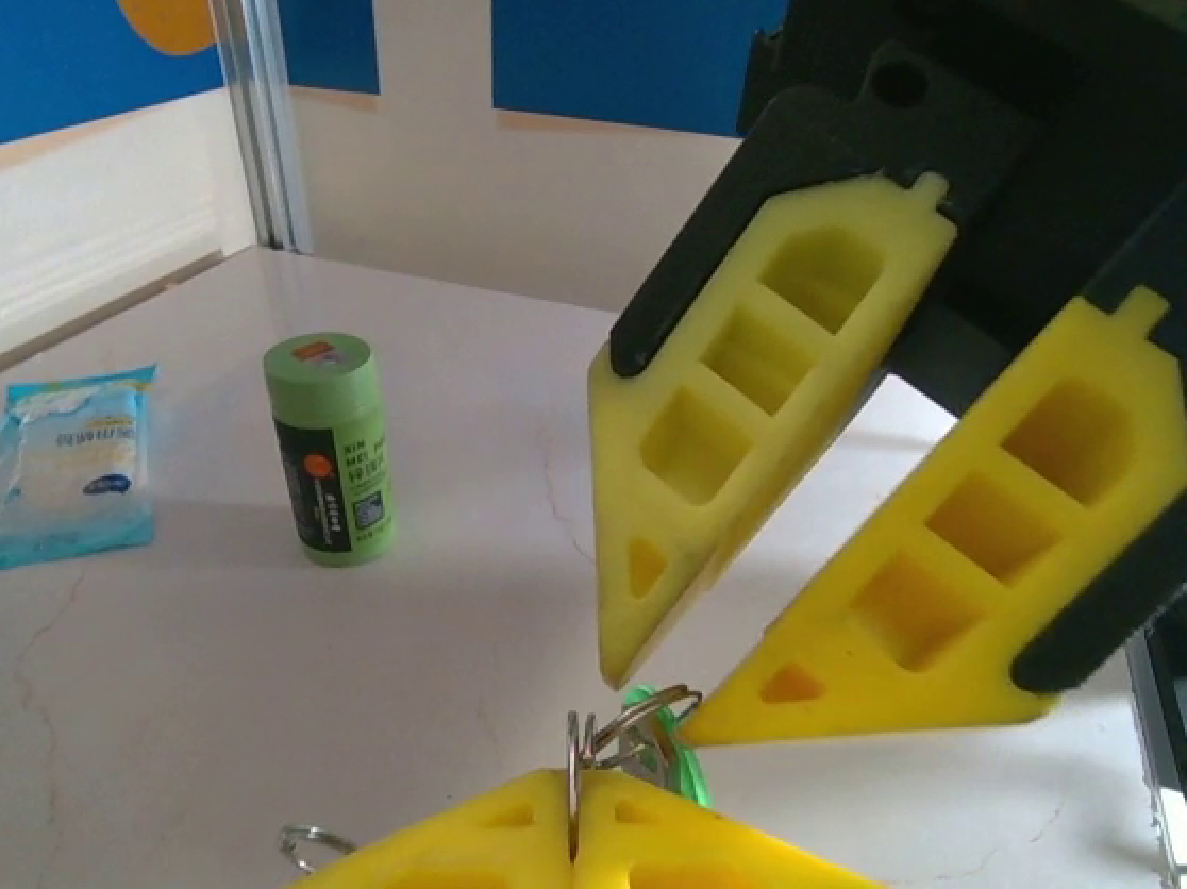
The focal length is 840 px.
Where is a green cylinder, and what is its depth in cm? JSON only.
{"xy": [318, 373], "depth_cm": 36.8}
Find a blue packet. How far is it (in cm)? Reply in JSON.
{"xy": [62, 494], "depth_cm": 45.0}
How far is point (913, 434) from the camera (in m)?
0.543
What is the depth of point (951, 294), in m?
0.125
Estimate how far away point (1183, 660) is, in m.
0.379
